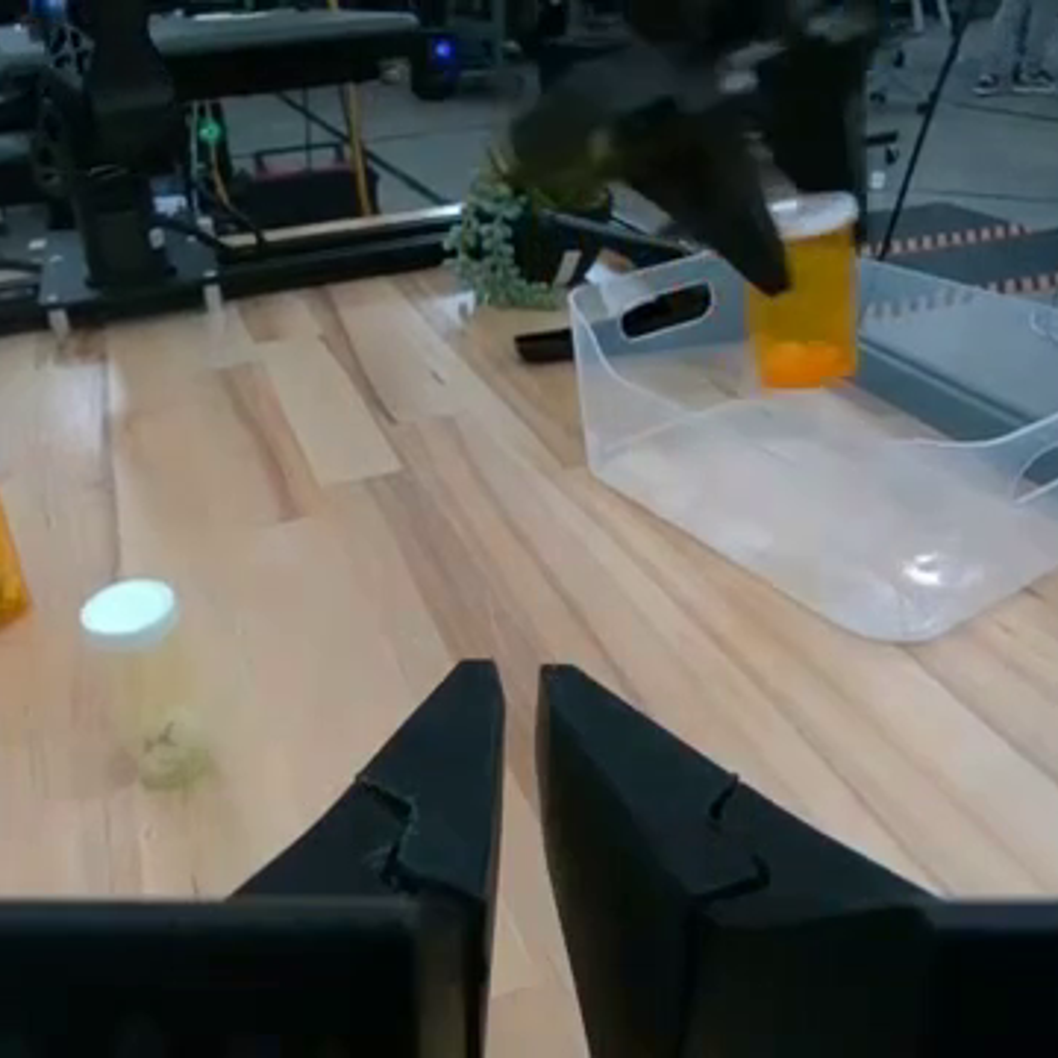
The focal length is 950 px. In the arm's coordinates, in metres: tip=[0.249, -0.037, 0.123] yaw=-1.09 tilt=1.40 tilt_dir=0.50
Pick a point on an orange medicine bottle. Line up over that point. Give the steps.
Orange medicine bottle: at (803, 310)
Spot straight below the gripper: below the image
Error right in the image ≈ 0.130 m
Error up in the image ≈ 0.282 m
Image right, in the arm's axes = (cos(yaw), sin(yaw)) = (cos(-1.09), sin(-1.09)) = (0.462, -0.887)
Image up, in the arm's axes = (-sin(yaw), cos(yaw)) = (0.887, 0.462)
Move = error right × image right + error up × image up = 0.130 × (0.462, -0.887) + 0.282 × (0.887, 0.462) = (0.310, 0.015) m
New position = tip + move = (0.249, -0.037) + (0.310, 0.015) = (0.559, -0.022) m
Length of the move = √(0.310² + 0.015²) = 0.310 m
Lined up already (within 0.02 m)? 0.310 ≥ 0.02, so no
